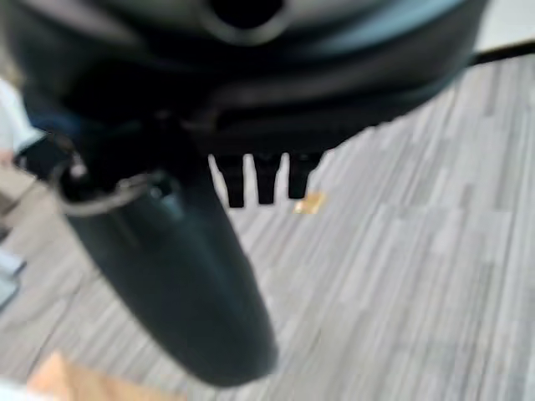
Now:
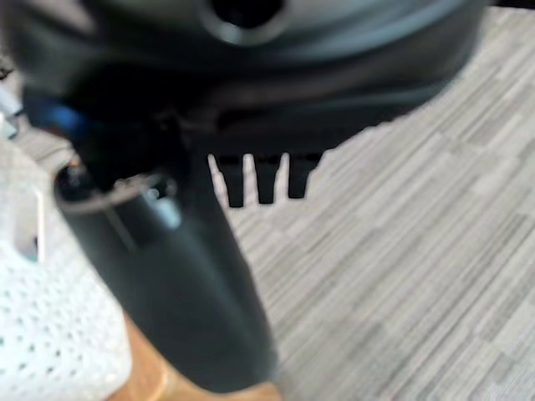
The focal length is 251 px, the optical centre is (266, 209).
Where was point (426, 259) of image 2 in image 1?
[420, 338]
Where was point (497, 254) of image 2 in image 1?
[482, 313]
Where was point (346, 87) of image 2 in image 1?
on the gripper
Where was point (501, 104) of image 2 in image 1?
[426, 163]
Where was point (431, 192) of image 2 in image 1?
[399, 262]
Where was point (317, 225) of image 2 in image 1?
[307, 327]
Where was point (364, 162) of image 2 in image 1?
[331, 246]
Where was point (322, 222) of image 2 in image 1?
[311, 323]
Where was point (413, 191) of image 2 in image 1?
[383, 265]
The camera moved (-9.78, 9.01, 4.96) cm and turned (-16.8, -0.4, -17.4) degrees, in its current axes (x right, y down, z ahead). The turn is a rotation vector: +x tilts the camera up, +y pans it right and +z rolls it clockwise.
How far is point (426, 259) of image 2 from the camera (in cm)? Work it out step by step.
In image 1: (420, 338)
Lens distortion: small
Corrected for the turn = (420, 338) rotated by (16.8, 0.4, 17.4) degrees = (374, 291)
Shift in x = 374 - 426 = -52 px
Pixels from centre = 374 - 266 = 108 px
Depth = (focal length * move right - pixels from centre * move ahead) / shift = (251 * (-9.78) - 108 * 4.96) / (-52) = (-2454.78 - 535.68) / (-52) = -2990.46 / (-52) = 57.5 cm
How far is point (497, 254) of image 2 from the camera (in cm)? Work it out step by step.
In image 1: (482, 313)
Lens distortion: small
Corrected for the turn = (482, 313) rotated by (16.8, 0.4, 17.4) degrees = (436, 288)
Shift in x = 436 - 497 = -61 px
Pixels from centre = 436 - 266 = 170 px
Depth = (focal length * move right - pixels from centre * move ahead) / shift = (251 * (-9.78) - 170 * 4.96) / (-61) = (-2454.78 - 843.2) / (-61) = -3297.98 / (-61) = 54.1 cm
